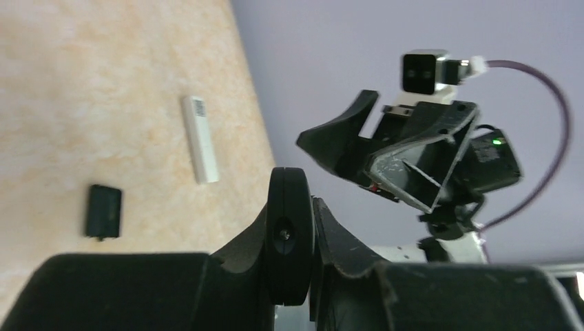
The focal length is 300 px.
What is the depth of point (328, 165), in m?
0.296
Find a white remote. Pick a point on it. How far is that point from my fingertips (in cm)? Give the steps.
Where the fingertips would meet: at (296, 204), depth ≈ 14.9 cm
White remote: at (193, 103), depth ≈ 49.7 cm
Ahead = object depth − fingertip depth = 49.7 − 14.9 = 34.8 cm
Right of the fingertips ≈ -17.2 cm
Down from the fingertips ≈ -12.2 cm
Straight-line distance = √(ahead² + right² + down²) = √(34.8² + (-17.2)² + (-12.2)²) = 40.7 cm
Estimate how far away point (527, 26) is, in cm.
66.9
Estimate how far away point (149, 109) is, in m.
0.426
